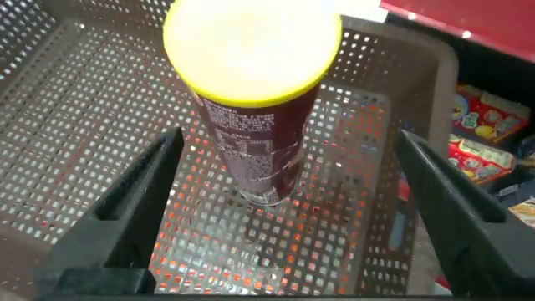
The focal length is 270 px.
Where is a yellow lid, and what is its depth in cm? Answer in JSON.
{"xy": [252, 48], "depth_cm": 10.8}
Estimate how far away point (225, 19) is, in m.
0.111
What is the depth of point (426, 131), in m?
0.244
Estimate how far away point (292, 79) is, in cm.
10.4
